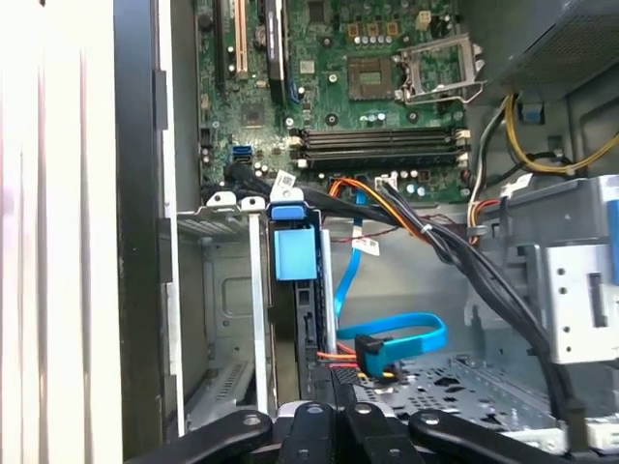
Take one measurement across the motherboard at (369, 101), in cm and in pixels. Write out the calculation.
Real span ~ 24.3 cm
Opposite edges: (200, 101), (465, 101)
Apparent span = 465 - 200 = 265 px
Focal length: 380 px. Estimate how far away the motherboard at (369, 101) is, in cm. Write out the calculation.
Distance from the camera = focal length * real span / apparent span = 380 * 24.3 / 265 = 34.8 cm
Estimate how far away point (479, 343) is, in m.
0.352
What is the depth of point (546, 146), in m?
0.365
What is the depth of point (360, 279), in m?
0.359
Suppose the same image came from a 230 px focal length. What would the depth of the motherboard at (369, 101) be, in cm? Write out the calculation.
Distance from the camera = focal length * real span / apparent span = 230 * 24.3 / 265 = 21.1 cm
